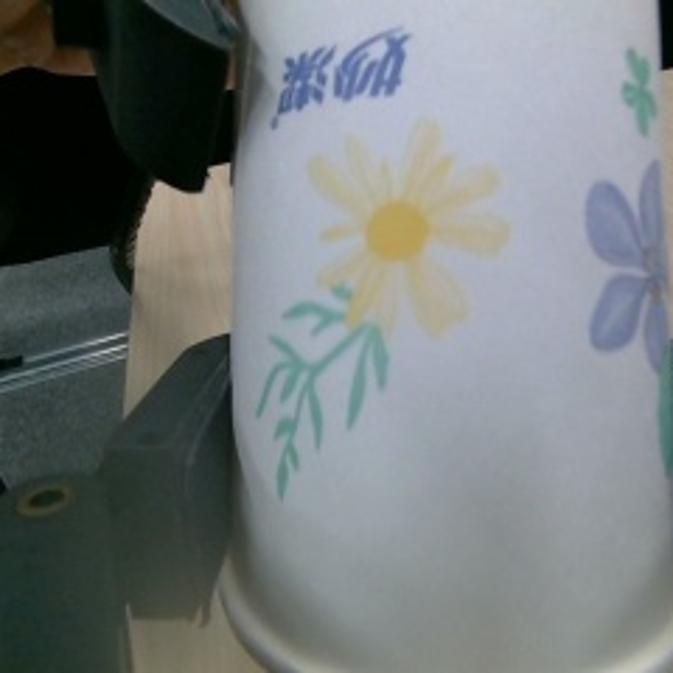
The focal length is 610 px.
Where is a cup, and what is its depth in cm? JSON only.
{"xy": [455, 539], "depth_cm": 5.3}
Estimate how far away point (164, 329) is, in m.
0.303
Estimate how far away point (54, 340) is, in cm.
142.4
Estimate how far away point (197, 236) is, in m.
0.366
